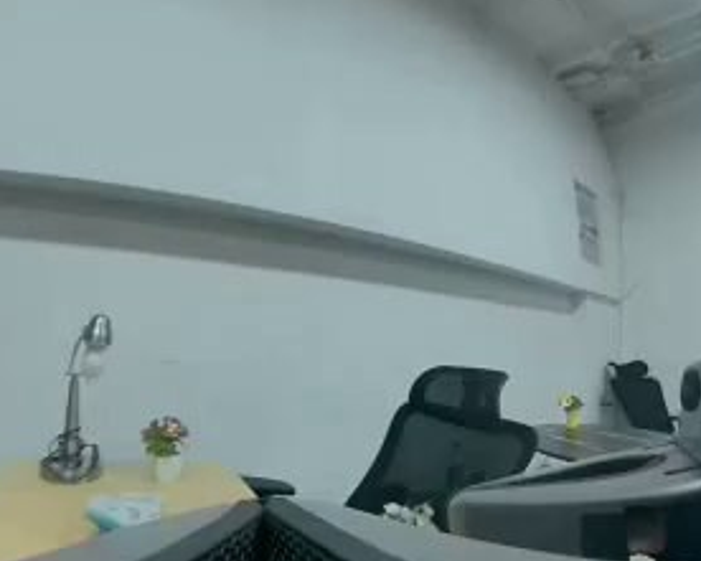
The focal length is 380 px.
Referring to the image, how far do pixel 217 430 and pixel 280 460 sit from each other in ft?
0.908

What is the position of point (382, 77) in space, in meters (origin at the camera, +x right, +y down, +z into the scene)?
(0.164, -0.889, 1.618)

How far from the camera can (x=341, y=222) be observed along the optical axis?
1368mm

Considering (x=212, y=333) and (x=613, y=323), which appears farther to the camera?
(x=613, y=323)

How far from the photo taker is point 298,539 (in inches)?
3.36

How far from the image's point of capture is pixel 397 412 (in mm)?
1301

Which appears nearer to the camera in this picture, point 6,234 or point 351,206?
point 6,234

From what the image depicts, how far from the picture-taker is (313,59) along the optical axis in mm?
1409

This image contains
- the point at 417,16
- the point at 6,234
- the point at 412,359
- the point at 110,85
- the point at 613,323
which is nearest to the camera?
the point at 6,234

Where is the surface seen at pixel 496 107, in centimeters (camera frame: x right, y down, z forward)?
(86.8, -99.2, 215.9)

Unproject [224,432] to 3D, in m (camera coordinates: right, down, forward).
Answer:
(-0.408, 0.516, 1.176)

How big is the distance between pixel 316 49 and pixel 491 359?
1720 mm

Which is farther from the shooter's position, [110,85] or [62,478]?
[110,85]

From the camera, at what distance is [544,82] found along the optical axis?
2.677m

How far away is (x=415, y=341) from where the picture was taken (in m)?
1.731

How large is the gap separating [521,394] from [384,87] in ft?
6.024

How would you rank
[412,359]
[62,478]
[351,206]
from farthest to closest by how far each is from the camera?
[412,359], [351,206], [62,478]

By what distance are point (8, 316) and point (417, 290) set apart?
159.1cm

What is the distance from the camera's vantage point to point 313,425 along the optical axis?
138.1 cm

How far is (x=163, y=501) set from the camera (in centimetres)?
65.0

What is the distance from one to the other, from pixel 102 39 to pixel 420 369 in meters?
1.775

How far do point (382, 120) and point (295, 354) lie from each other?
101.5 cm

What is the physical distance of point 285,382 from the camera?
1332 mm
